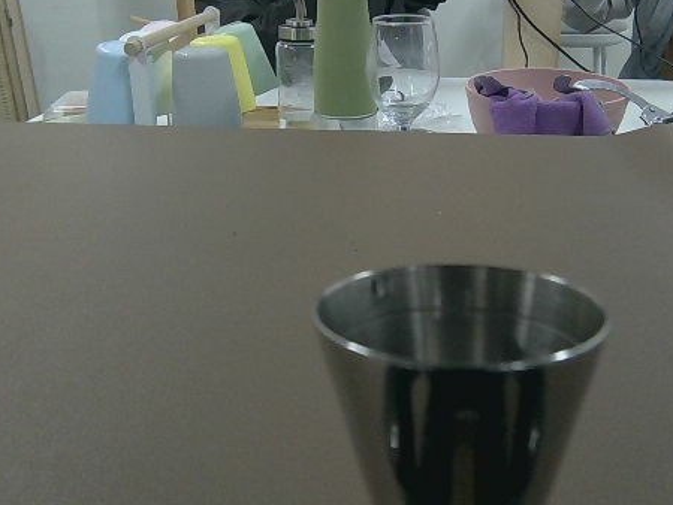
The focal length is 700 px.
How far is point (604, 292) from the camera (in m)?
0.377
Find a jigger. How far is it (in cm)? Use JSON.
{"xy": [441, 440], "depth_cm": 13.8}
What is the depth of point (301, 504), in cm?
24.3
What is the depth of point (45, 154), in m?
0.589
